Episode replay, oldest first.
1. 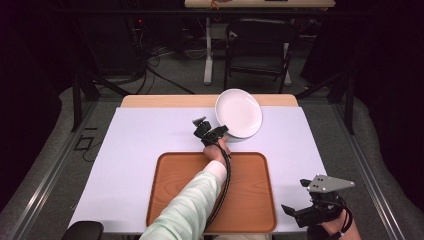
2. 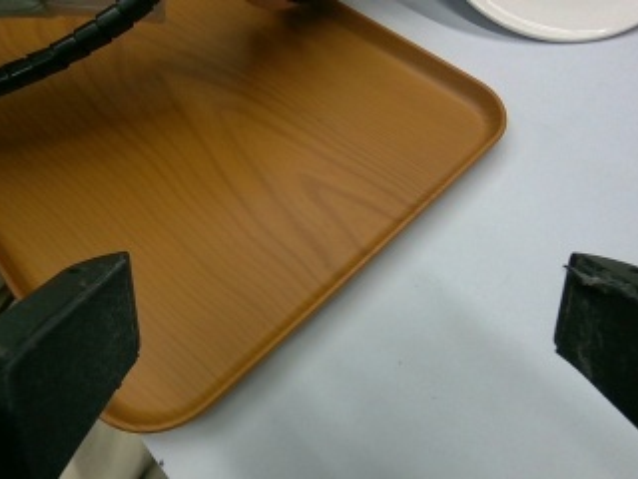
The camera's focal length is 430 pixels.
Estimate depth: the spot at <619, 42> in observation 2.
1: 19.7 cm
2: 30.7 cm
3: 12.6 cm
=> 2: 30.7 cm
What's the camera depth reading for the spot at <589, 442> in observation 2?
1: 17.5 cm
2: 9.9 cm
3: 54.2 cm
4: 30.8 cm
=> 1: 17.5 cm
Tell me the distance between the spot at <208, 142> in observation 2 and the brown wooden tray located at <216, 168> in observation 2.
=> 2.1 cm
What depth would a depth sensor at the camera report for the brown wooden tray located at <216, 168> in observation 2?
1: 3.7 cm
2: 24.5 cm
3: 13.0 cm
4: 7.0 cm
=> 2: 24.5 cm
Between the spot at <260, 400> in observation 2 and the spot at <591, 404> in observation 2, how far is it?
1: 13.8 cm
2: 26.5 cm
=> 1: 13.8 cm
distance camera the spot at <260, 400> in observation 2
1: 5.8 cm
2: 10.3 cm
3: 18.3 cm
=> 3: 18.3 cm
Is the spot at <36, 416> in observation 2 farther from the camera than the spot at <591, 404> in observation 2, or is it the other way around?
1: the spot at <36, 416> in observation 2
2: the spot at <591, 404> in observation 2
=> 2: the spot at <591, 404> in observation 2
